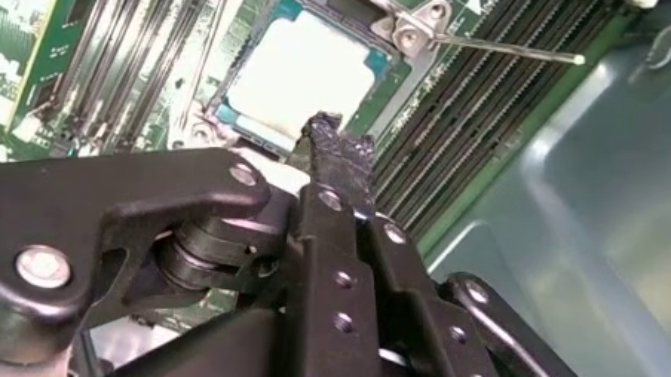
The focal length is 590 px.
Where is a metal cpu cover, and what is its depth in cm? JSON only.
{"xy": [308, 64], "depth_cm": 20.8}
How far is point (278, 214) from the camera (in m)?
0.12
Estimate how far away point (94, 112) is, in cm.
22.4
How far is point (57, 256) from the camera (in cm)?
7.2
